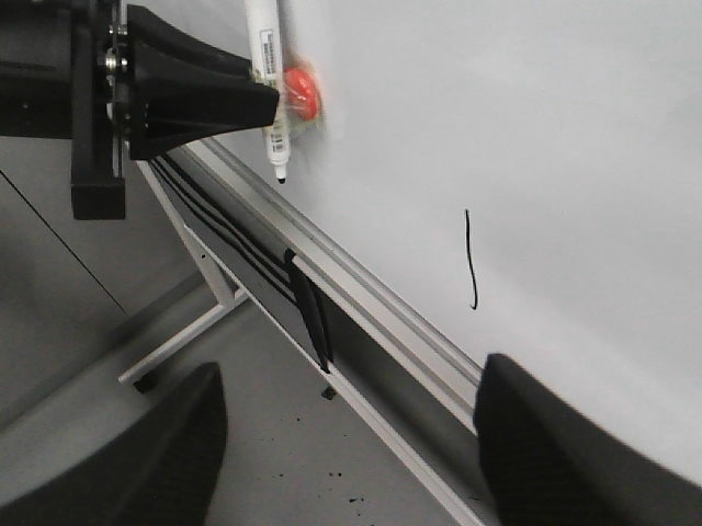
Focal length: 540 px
If the gripper moves 10 centimetres in the direction it points, is it still short of the marker, or not? Return JSON. -> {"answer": true}
Lateral offset direction of the marker relative to the TCP: left or right? Return JSON. -> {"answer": "left"}
